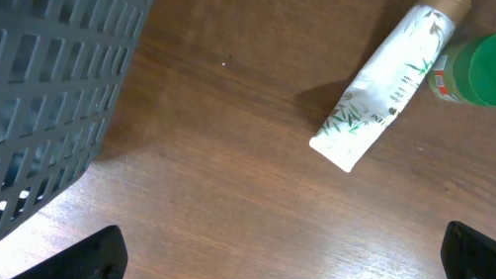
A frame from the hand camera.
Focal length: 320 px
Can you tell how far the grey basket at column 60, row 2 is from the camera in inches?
7.0 in
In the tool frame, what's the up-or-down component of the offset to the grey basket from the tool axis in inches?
up by 2.2 in
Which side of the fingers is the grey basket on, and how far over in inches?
left by 4.9 in
